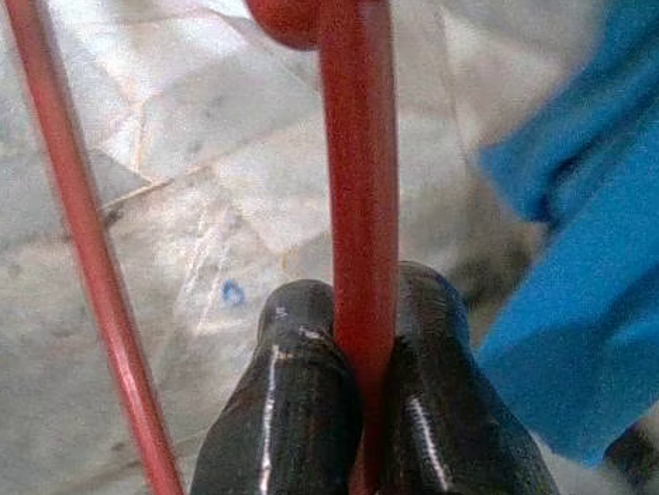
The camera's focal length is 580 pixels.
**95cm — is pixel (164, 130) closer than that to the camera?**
Yes.

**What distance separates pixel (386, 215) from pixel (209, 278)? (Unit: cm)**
65.7cm.

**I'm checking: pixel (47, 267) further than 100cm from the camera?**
No.

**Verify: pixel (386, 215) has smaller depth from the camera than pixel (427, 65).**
Yes.

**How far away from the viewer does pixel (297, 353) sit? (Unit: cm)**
6.7cm.

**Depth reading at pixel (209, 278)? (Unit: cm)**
70.3cm.

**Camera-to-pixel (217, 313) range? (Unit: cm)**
69.4cm.

